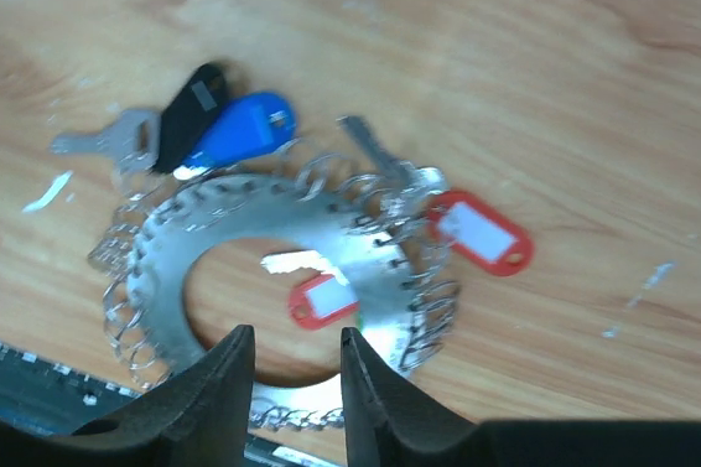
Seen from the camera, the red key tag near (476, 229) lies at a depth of 191 mm.
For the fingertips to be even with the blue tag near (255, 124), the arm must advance 76 mm.
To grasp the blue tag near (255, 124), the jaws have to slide left.
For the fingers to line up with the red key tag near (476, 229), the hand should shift 69 mm to the right.
